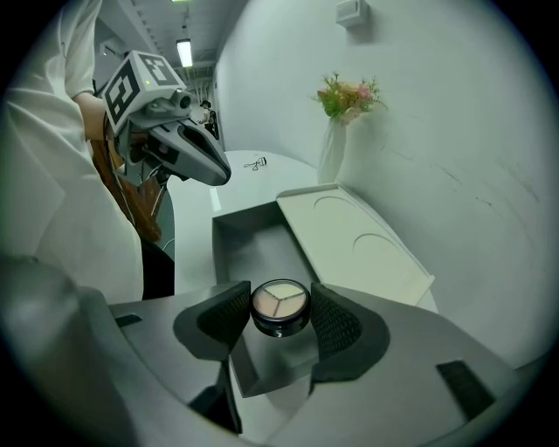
Report the point-to-point distance between the point at column 233, row 321 and the open grey box at column 251, row 246. Answer in a sentence. The distance separating the point at column 233, row 321 and the open grey box at column 251, row 246 is roughly 16.9 cm.
which of the round compact at column 280, row 301 and the point at column 331, row 138 does the camera see from farther away
Answer in a sentence. Comparing how far the round compact at column 280, row 301 and the point at column 331, row 138 are from the camera, the farther is the point at column 331, row 138.
Depth of the open grey box at column 251, row 246 from the viewer? Answer in a sentence. The distance from the camera to the open grey box at column 251, row 246 is 23.7 cm.
Would the point at column 233, row 321 be more than 3.1 cm from the camera in this shot? yes
